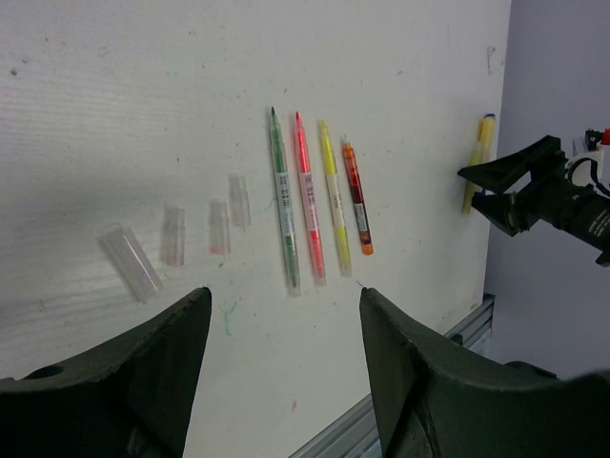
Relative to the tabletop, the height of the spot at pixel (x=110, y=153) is 0.0in.
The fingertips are 4.1in off the tabletop.
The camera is 8.0in above the tabletop.
